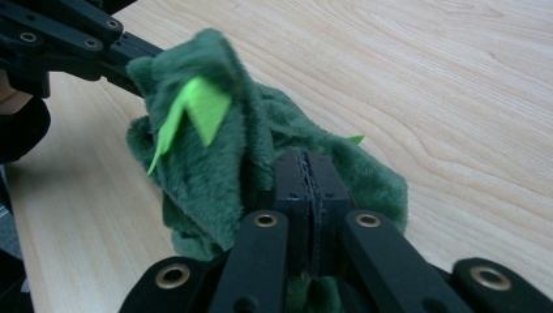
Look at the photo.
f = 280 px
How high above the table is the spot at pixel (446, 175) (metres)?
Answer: 0.000
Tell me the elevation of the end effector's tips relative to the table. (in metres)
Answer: 0.072
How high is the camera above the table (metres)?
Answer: 0.168
